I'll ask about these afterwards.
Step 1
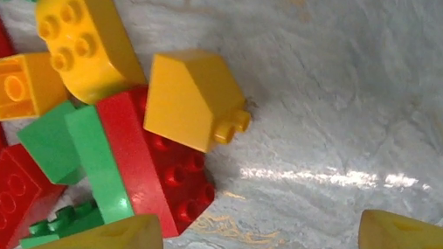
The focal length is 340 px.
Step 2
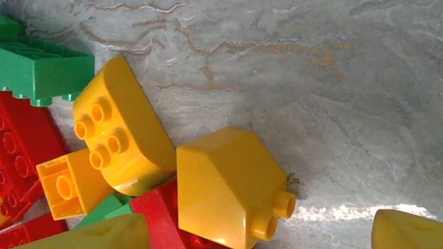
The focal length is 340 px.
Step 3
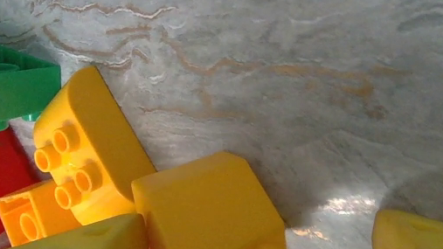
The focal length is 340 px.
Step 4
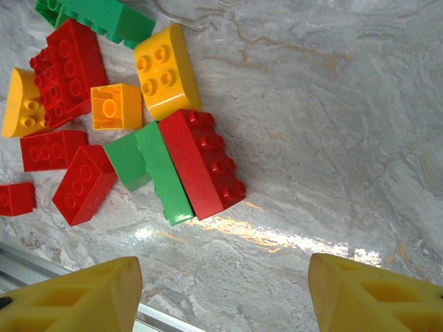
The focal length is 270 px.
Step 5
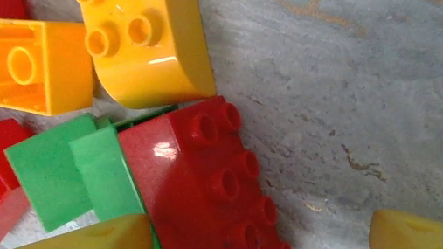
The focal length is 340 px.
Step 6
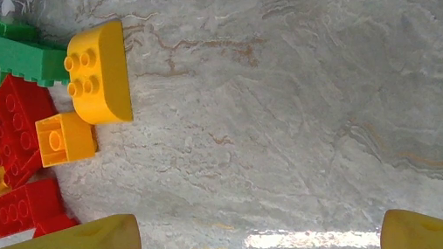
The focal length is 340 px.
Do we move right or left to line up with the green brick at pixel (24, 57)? Left.
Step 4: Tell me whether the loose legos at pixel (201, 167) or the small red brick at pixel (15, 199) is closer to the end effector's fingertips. The loose legos.
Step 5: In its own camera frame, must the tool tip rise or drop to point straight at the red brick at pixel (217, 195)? Up.
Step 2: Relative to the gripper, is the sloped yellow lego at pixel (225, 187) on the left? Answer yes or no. Yes.
